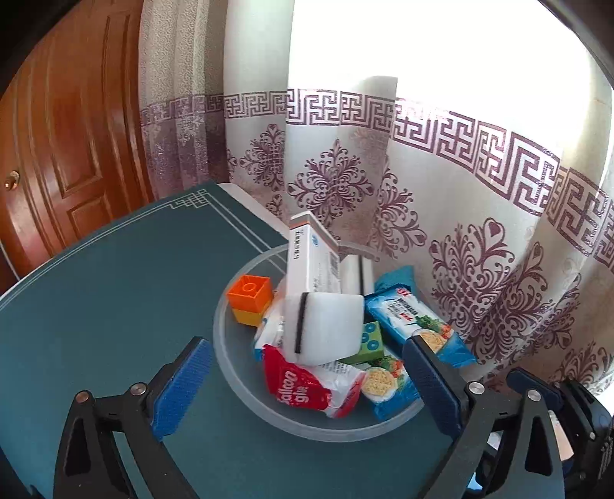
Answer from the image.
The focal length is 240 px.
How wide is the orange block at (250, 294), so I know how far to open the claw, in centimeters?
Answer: 4.2 centimeters
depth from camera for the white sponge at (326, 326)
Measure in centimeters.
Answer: 13.9 centimeters
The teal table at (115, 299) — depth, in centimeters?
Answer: 23.4 centimeters
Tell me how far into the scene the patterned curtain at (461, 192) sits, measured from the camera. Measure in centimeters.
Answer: 17.2 centimeters
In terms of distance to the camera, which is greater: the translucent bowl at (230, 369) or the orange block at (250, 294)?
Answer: the orange block
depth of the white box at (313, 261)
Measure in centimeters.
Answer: 19.5 centimeters
